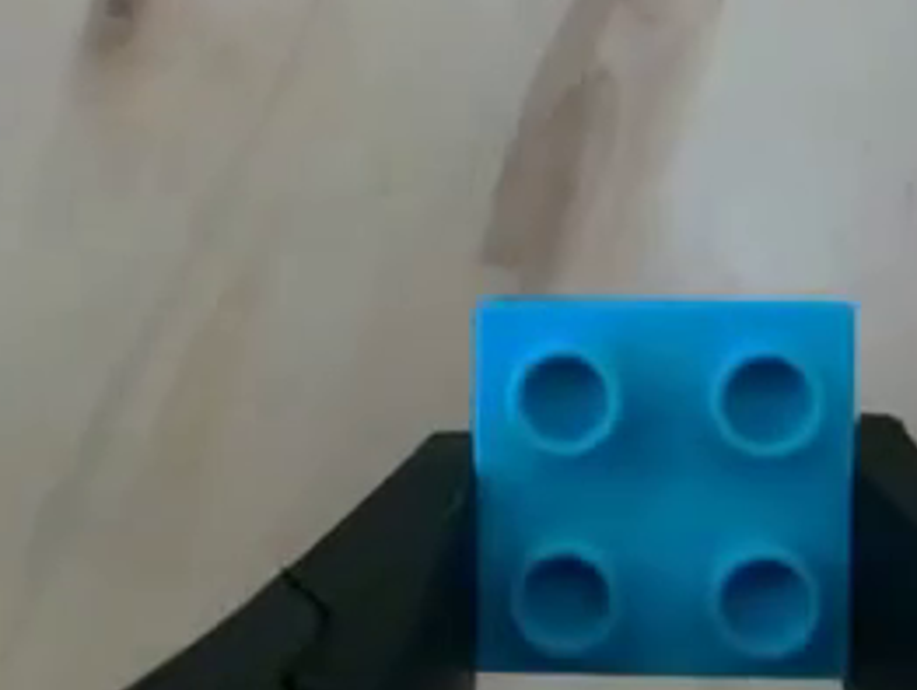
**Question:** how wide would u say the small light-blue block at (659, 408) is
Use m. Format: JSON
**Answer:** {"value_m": 0.030}

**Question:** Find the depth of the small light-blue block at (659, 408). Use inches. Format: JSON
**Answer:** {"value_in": 3.6}

